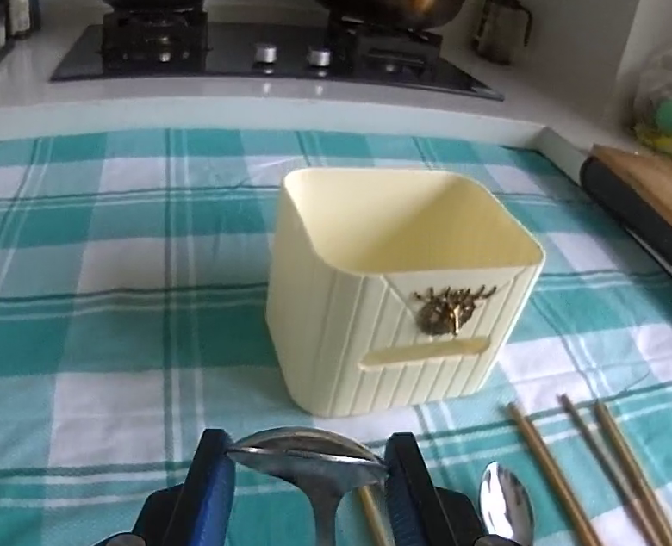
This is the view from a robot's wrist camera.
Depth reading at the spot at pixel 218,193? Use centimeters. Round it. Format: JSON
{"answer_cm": 58}
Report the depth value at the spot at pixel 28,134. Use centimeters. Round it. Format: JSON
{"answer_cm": 61}
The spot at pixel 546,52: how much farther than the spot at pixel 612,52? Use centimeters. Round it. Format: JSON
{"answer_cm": 19}
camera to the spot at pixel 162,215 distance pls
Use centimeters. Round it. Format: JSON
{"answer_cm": 52}
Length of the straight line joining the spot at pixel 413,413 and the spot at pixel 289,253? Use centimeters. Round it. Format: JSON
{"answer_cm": 15}
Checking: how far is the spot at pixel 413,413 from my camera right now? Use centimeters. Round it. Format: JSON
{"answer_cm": 37}
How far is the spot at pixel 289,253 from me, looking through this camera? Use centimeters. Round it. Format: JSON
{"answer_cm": 35}
